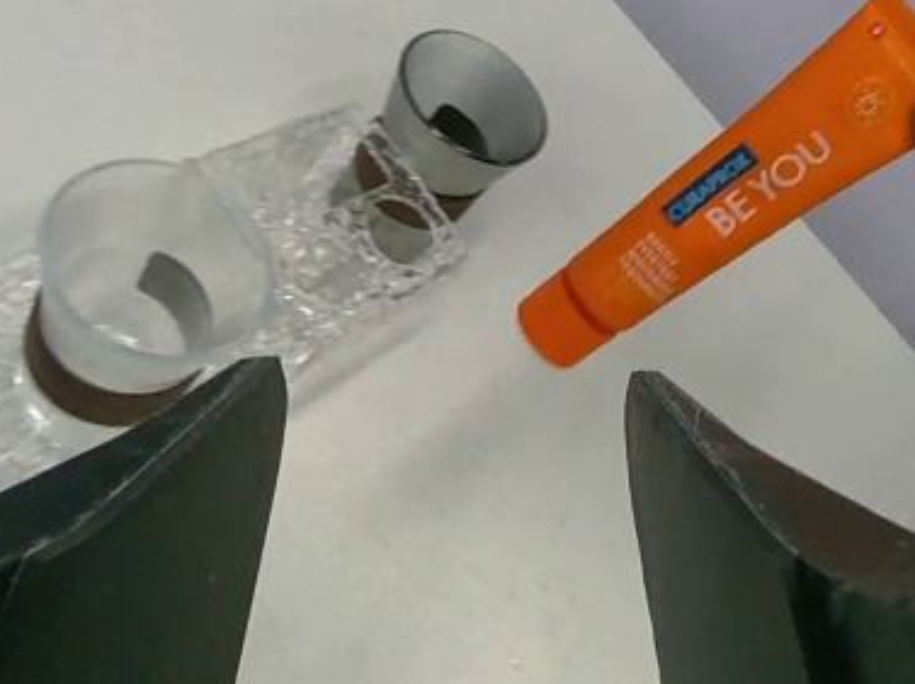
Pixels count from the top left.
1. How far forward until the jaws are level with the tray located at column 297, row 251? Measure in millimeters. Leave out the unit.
247
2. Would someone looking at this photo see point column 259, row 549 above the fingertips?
no
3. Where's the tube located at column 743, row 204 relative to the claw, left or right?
right
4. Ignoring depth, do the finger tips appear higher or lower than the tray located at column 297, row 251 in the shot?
lower
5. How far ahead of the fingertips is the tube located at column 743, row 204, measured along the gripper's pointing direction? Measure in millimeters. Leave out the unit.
122
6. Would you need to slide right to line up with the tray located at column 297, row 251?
no
